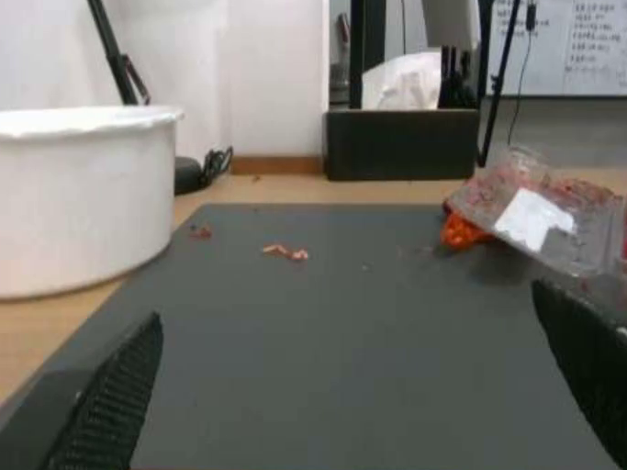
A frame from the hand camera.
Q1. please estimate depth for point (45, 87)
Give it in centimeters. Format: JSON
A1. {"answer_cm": 76.8}

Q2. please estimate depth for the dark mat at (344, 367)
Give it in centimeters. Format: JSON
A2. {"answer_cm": 24.2}

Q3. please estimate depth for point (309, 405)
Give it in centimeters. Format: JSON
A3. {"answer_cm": 21.4}

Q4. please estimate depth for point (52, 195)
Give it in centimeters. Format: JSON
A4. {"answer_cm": 30.3}

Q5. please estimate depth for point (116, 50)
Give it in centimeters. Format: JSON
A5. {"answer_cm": 65.4}

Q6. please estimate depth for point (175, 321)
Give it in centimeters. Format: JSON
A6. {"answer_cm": 29.2}

